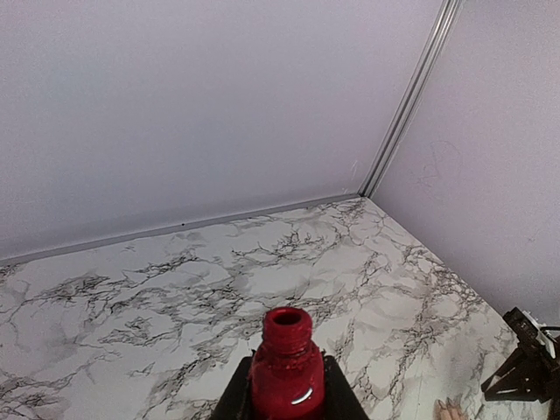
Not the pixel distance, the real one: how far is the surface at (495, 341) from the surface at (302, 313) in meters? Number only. 0.630
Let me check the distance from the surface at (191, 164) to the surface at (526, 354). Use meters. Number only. 0.583
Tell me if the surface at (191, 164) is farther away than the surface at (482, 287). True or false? False.
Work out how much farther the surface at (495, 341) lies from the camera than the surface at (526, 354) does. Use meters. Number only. 0.187
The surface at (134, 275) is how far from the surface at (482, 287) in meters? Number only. 0.770
